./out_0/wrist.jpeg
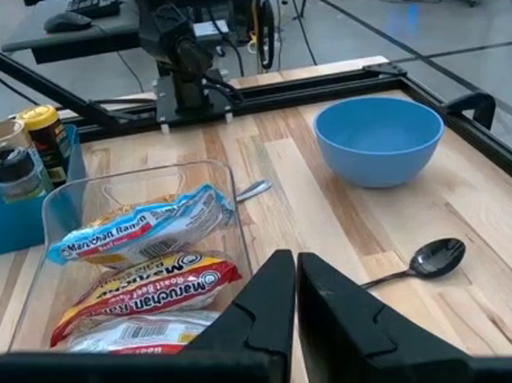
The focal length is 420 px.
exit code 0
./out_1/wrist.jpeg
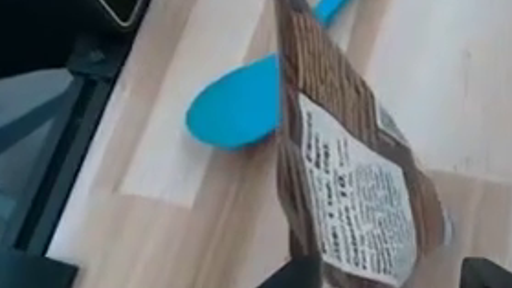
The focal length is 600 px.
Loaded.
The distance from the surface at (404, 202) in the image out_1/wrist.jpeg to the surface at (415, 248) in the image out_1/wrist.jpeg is 1.5 cm.
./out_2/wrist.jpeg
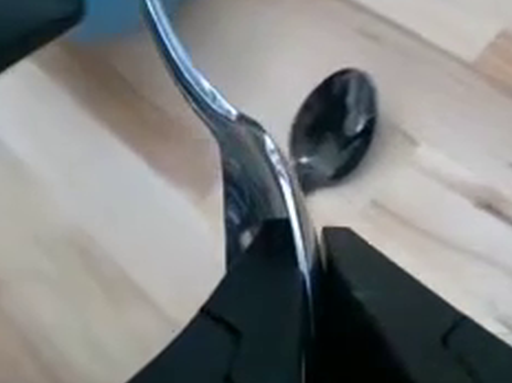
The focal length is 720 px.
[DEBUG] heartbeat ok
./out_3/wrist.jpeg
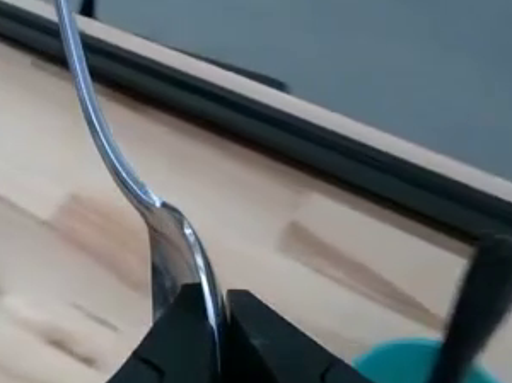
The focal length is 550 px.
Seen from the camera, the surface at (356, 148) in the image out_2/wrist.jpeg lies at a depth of 31.1 cm.
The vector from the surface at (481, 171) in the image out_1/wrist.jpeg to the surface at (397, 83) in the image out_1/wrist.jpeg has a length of 5.2 cm.
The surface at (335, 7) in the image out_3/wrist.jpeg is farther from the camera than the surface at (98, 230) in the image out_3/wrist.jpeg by 134.7 cm.
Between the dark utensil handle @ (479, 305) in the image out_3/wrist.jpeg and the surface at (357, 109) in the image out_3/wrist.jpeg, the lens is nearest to the dark utensil handle @ (479, 305) in the image out_3/wrist.jpeg.
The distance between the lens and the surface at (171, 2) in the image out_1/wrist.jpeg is 29.4 cm.
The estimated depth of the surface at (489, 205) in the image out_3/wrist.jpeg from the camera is 29.4 cm.
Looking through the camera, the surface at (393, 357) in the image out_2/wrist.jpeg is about 6.8 cm away.
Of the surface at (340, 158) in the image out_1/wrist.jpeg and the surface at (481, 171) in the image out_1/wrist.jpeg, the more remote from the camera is the surface at (481, 171) in the image out_1/wrist.jpeg.
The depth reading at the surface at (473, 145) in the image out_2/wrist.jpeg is 31.1 cm.
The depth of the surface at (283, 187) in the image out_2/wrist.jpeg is 10.1 cm.
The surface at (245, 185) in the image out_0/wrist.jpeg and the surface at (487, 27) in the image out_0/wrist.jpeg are 396.5 cm apart.
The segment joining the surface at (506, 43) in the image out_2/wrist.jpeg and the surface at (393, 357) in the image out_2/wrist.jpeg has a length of 28.9 cm.
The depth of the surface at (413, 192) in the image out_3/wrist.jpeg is 29.9 cm.
